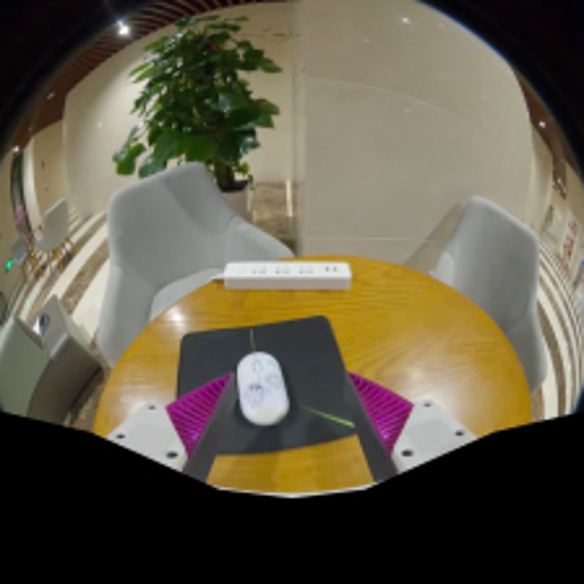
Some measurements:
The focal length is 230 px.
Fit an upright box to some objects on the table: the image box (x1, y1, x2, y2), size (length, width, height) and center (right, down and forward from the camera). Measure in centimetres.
white power strip: [222, 261, 352, 289], [23.6, 4.6, 3.0], [-1.1, -2.7, 42.5] cm

